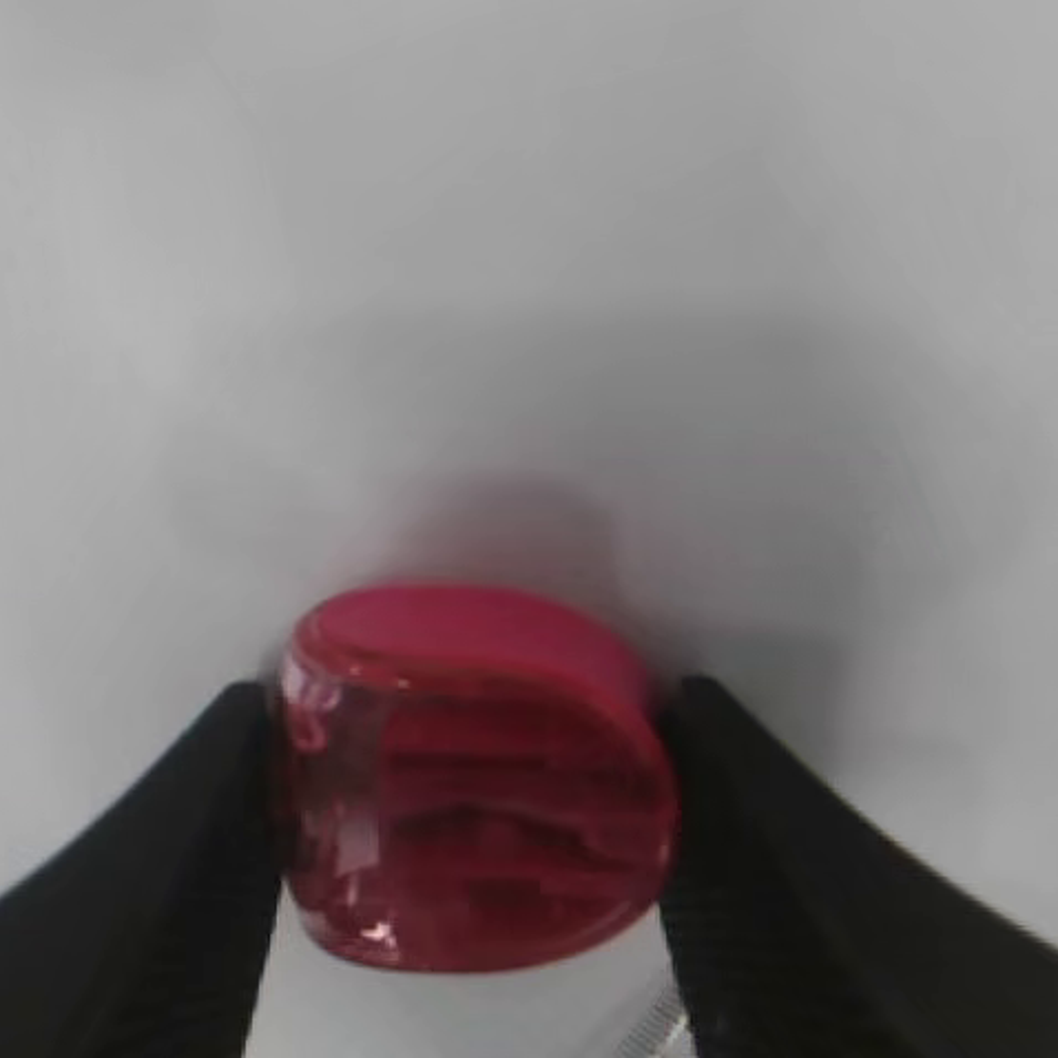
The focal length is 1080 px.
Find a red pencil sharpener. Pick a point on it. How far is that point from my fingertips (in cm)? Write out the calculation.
Where the fingertips would meet: pixel (463, 712), depth: about 12.1 cm
Red pencil sharpener: pixel (481, 786), depth: about 10.2 cm
Ahead = object depth - fingertip depth = 10.2 - 12.1 = -1.9 cm
Right of the fingertips: about 0.2 cm
Down from the fingertips: about 0.3 cm
Distance = sqrt(ahead^2 + right^2 + down^2) = sqrt((-1.9)^2 + 0.2^2 + 0.3^2) = 1.9 cm
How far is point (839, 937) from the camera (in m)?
0.071
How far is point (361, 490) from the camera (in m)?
0.114
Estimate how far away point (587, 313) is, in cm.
10.7
